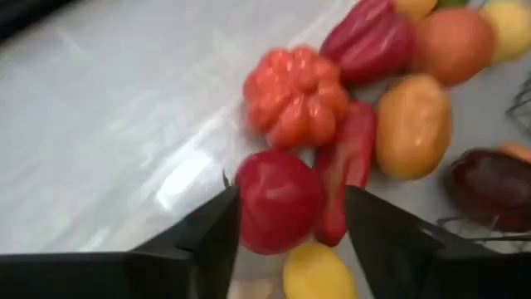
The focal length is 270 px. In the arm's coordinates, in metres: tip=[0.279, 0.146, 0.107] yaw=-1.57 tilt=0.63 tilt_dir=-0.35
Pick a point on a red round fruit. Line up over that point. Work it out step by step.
Red round fruit: at (278, 199)
Spot straight below the gripper: (264, 204)
Offset right in the image ≈ 0.008 m
Offset up in the image ≈ 0.003 m
Image right, in the arm's axes = (cos(yaw), sin(yaw)) = (cos(-1.57), sin(-1.57)) = (0.001, -1.000)
Image up, in the arm's axes = (-sin(yaw), cos(yaw)) = (1.000, 0.001)
Move = offset right · image right + offset up · image up = 0.008 · (0.001, -1.000) + 0.003 · (1.000, 0.001) = (0.003, -0.008) m
New position = tip + move = (0.279, 0.146) + (0.003, -0.008) = (0.282, 0.138) m
Length of the move = √(0.003² + (-0.008)²) = 0.009 m
Lined up before moving (within 0.02 m)? 0.009 < 0.02, so yes
